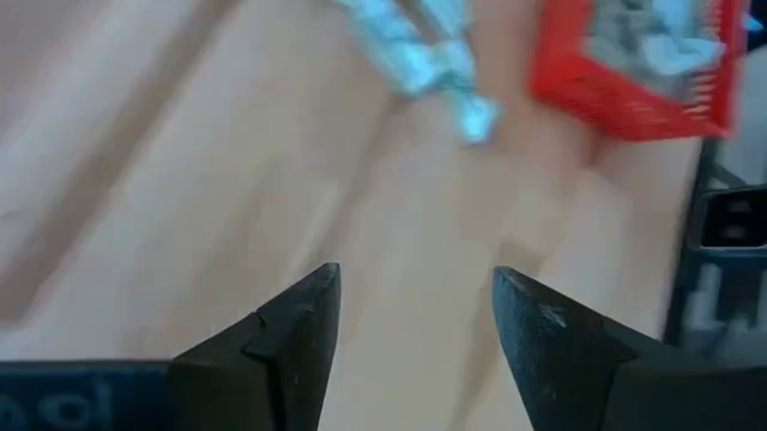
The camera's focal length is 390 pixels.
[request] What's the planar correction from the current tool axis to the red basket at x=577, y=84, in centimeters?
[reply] right 9.1 cm, up 5.3 cm
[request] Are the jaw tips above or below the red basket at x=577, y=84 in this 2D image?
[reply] below
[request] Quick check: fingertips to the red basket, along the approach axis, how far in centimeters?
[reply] 12.0 cm
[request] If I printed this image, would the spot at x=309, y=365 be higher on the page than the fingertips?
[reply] no
